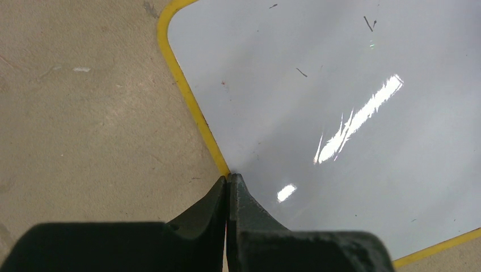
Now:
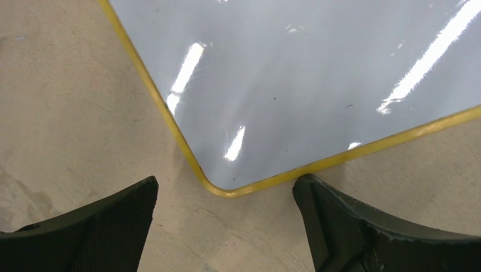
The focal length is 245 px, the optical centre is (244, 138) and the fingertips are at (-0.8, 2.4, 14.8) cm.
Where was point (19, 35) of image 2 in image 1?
[82, 66]
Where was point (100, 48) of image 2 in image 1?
[179, 102]
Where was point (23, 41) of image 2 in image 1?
[85, 74]
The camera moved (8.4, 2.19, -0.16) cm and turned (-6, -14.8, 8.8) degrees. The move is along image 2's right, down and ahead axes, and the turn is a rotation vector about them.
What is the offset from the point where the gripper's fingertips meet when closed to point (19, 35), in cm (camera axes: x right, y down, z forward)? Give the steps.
Same point in image 1: (82, 66)
Lens distortion: small
Without the rotation = (82, 66) rotated by (6, 14.8, -8.8) degrees = (148, 67)
Parallax in x = 148 − 19 = 129 px
Pixels from centre = 148 − 244 = -96 px
Depth = (focal length × move right − pixels from centre × move ahead) / parallax = (245 × 8.4 − (-96) × (-0.16)) / 129 = (2058 − 15.36) / 129 = 2042.64 / 129 = 15.8 cm
Right of the camera ≈ -14.7 cm
Down from the camera ≈ -6.7 cm
Offset = (right, down, depth) − fingertips = (-14.7, -6.7, 15.8) − (-0.8, 2.4, 14.8) = (-13.9, -9.1, 1.0) cm
Would the fingertips close on that exact spot? no
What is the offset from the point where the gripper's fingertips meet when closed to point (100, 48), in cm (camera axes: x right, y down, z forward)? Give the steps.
Same point in image 1: (179, 102)
Lens distortion: small
Without the rotation = (179, 102) rotated by (6, 14.8, -8.8) degrees = (236, 83)
Parallax in x = 236 − 100 = 136 px
Pixels from centre = 236 − 244 = -8 px
Depth = (focal length × move right − pixels from centre × move ahead) / parallax = (245 × 8.4 − (-8) × (-0.16)) / 136 = (2058 − 1.28) / 136 = 2056.72 / 136 = 15.1 cm
Right of the camera = (x − centre x) × depth / focal length = (100 − 244) × 15.1 / 245 = -8.9 cm
Down from the camera = (y − centre y) × depth / focal length = (48 − 138) × 15.1 / 245 = -5.5 cm
Offset = (right, down, depth) − fingertips = (-8.9, -5.5, 15.1) − (-0.8, 2.4, 14.8) = (-8.1, -7.9, 0.3) cm
Would the fingertips close on that exact spot? no
